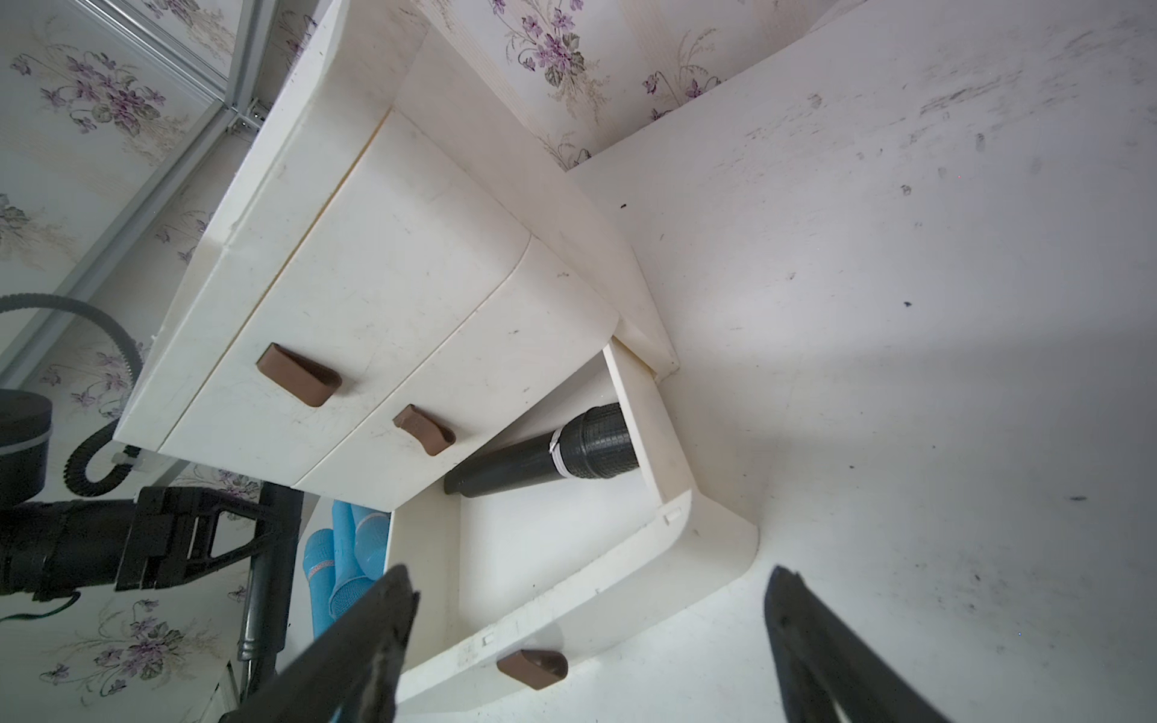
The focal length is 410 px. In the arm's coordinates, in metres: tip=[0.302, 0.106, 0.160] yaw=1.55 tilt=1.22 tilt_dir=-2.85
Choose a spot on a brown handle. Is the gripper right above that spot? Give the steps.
Brown handle: pixel (299, 375)
Where the gripper would land: (796, 640)
Gap right in the image ≈ -0.161 m
Gap up in the image ≈ 0.104 m
Image right, in the arm's axes = (cos(yaw), sin(yaw)) = (cos(1.55), sin(1.55)) = (0.021, 1.000)
Image up, in the arm's axes = (-sin(yaw), cos(yaw)) = (-1.000, 0.021)
Move = gap right * image right + gap up * image up = -0.161 * (0.021, 1.000) + 0.104 * (-1.000, 0.021) = (-0.107, -0.159) m
Goal = tip + move = (0.302, 0.106) + (-0.107, -0.159) = (0.195, -0.053) m
Distance to move = sqrt((-0.107)^2 + (-0.159)^2) = 0.192 m
Lined up (within 0.02 m)? 0.192 >= 0.02, so no
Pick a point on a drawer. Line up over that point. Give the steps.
Drawer: pixel (411, 247)
Where the gripper would land: (796, 640)
Gap right in the image ≈ -0.074 m
Gap up in the image ≈ 0.135 m
Image right, in the arm's axes = (cos(yaw), sin(yaw)) = (cos(1.55), sin(1.55)) = (0.021, 1.000)
Image up, in the arm's axes = (-sin(yaw), cos(yaw)) = (-1.000, 0.021)
Move = gap right * image right + gap up * image up = -0.074 * (0.021, 1.000) + 0.135 * (-1.000, 0.021) = (-0.137, -0.071) m
Goal = tip + move = (0.302, 0.106) + (-0.137, -0.071) = (0.165, 0.035) m
Distance to move = sqrt((-0.137)^2 + (-0.071)^2) = 0.154 m
Already lined up (within 0.02 m)? 0.154 >= 0.02, so no
